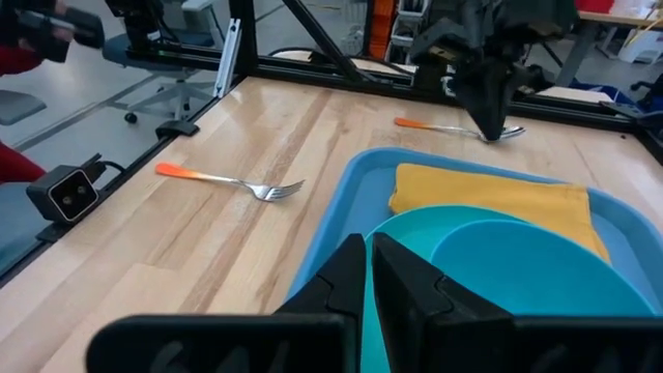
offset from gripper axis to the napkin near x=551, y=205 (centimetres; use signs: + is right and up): [25.0, -10.2]
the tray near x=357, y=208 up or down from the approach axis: down
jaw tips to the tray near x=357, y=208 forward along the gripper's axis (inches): 10.8
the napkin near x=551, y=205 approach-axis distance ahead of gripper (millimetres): 270
